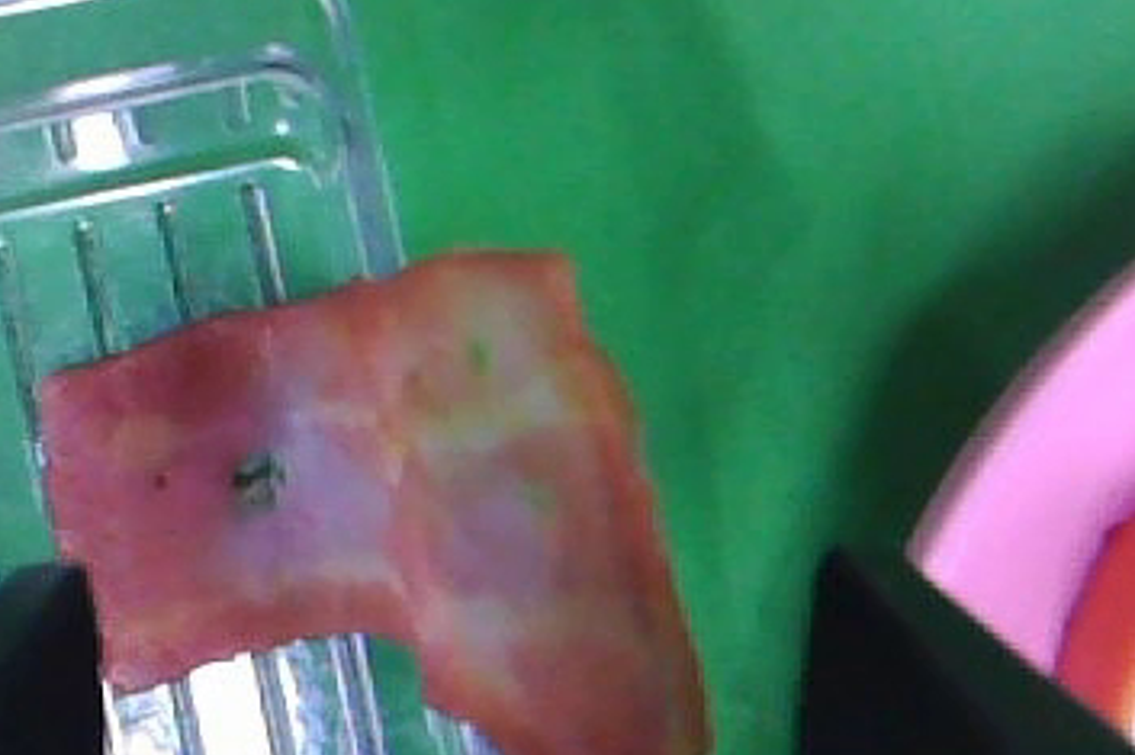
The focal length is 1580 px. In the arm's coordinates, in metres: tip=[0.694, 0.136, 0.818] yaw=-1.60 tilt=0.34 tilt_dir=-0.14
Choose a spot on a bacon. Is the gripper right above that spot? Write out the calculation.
Bacon: pixel (300, 518)
Where the gripper would land: (435, 623)
Gap right in the picture ≈ -0.014 m
Gap up in the picture ≈ -0.005 m, after correcting for the viewing angle (in raw pixels, the point is above the landing spot)
Picture right, in the arm's axes = (cos(yaw), sin(yaw)) = (cos(-1.60), sin(-1.60)) = (-0.029, -1.000)
Picture up, in the arm's axes = (-sin(yaw), cos(yaw)) = (1.000, -0.029)
Move = gap right × picture right + gap up × picture up = -0.014 × (-0.029, -1.000) + (-0.005) × (1.000, -0.029) = (-0.005, 0.014) m
Goal = tip + move = (0.694, 0.136) + (-0.005, 0.014) = (0.689, 0.150) m
Distance to move = √((-0.005)² + 0.014²) = 0.015 m
Lined up (within 0.02 m)? 0.015 < 0.02, so yes
